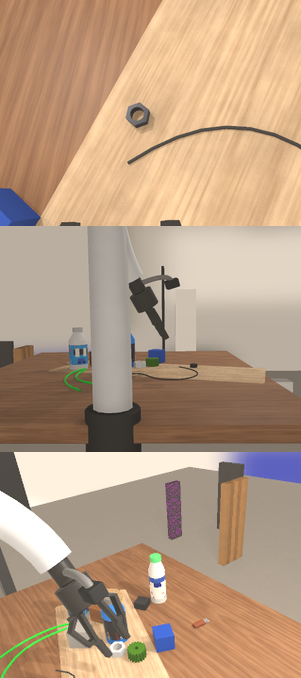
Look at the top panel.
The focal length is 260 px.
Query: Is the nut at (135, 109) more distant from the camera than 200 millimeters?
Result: Yes
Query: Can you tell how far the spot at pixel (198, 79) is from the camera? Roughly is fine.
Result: 25 centimeters
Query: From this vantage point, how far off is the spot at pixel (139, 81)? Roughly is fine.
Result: 26 centimeters
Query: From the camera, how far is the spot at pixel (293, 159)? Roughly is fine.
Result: 22 centimeters
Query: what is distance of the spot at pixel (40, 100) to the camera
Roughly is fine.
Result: 27 centimeters
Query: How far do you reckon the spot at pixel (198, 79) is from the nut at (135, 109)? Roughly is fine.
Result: 7 centimeters
